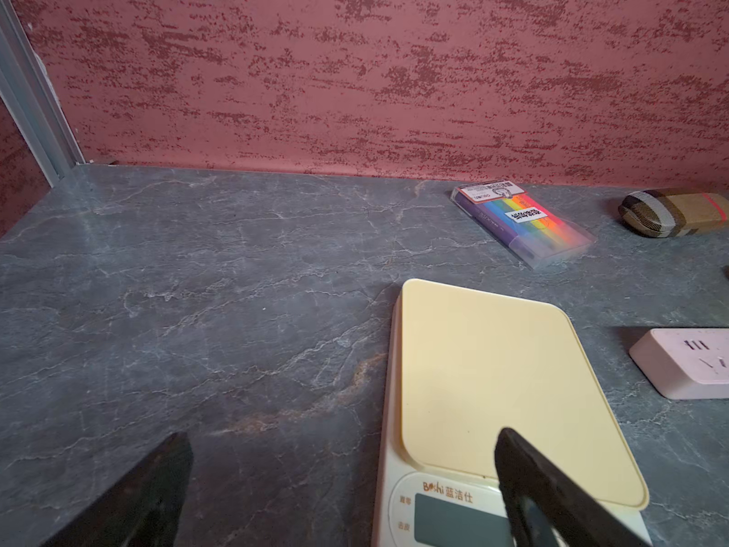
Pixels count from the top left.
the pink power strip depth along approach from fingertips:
4 inches
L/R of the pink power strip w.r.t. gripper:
right
